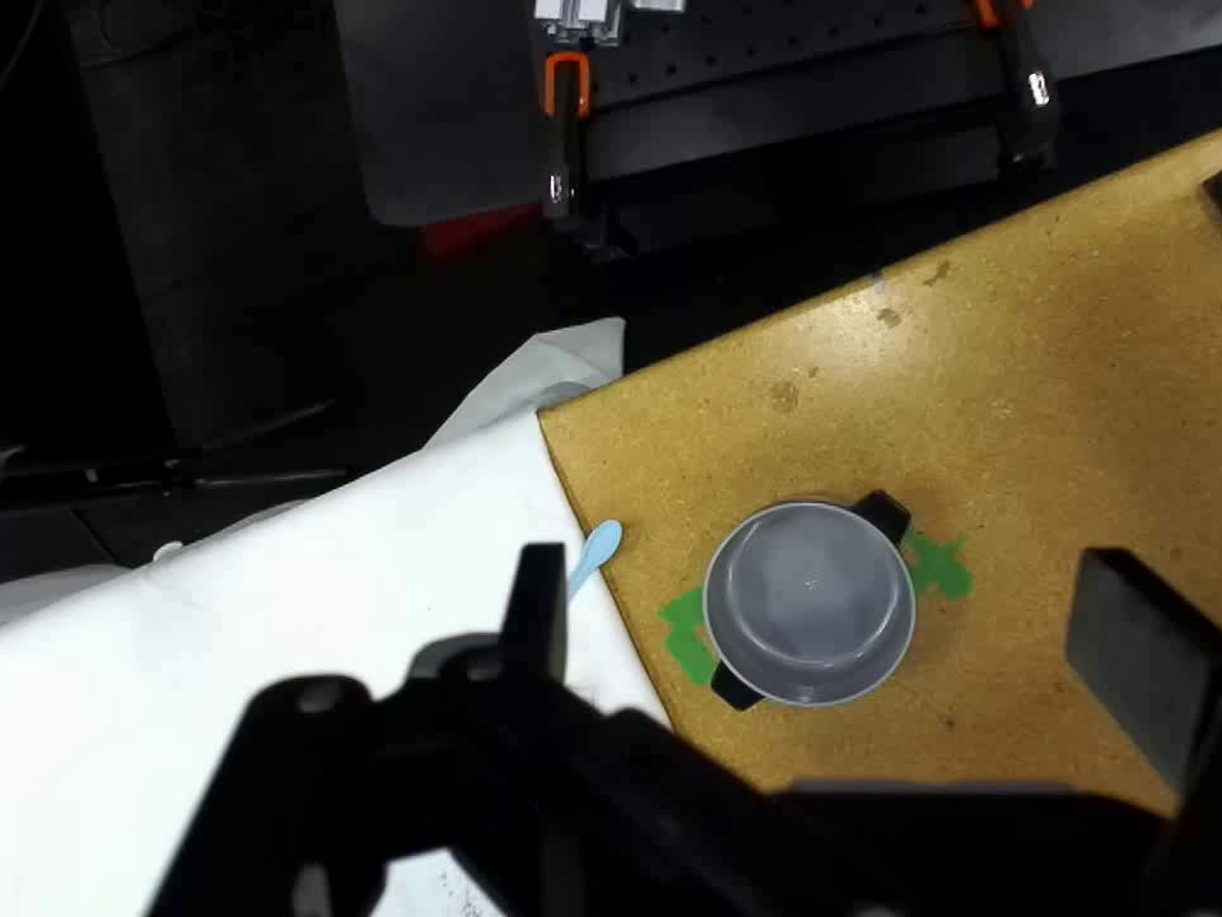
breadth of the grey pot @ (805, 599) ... 131 millimetres.
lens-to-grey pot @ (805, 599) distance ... 613 millimetres.
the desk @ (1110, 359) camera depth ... 564 millimetres.
